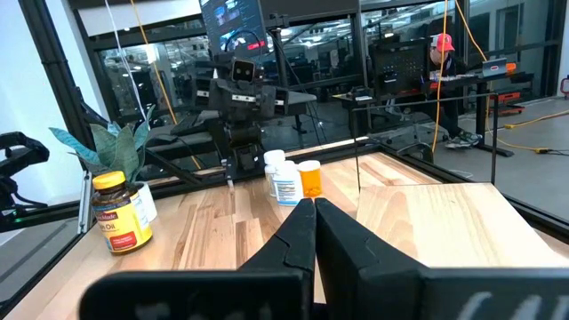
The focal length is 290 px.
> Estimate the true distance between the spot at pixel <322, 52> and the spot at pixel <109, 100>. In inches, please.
98.4
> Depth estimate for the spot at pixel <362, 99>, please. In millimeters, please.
2419
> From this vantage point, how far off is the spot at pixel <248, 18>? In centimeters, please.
108.1
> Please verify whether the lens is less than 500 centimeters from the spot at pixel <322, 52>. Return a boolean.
True
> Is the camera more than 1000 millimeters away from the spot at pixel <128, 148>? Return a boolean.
False
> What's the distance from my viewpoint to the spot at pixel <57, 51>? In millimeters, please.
594
